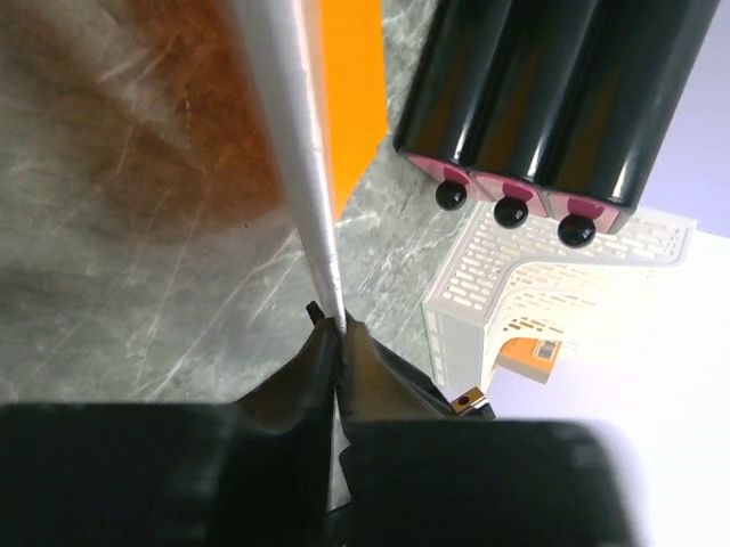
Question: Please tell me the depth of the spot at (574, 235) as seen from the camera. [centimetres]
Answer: ~37.7 cm

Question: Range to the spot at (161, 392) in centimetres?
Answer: ~23.6 cm

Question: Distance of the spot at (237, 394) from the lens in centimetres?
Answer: ~29.7 cm

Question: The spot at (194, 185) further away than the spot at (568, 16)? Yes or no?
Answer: no

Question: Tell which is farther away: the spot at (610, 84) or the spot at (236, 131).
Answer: the spot at (610, 84)

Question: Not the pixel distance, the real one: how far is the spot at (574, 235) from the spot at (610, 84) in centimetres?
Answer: ~12.6 cm

